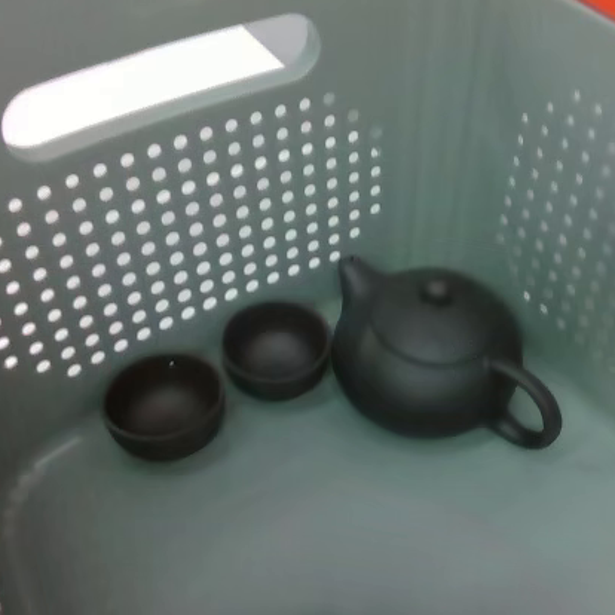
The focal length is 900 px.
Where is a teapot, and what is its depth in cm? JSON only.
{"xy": [431, 355], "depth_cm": 37.1}
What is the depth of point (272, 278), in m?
0.408
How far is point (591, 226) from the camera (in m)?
0.368
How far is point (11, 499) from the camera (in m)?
0.363
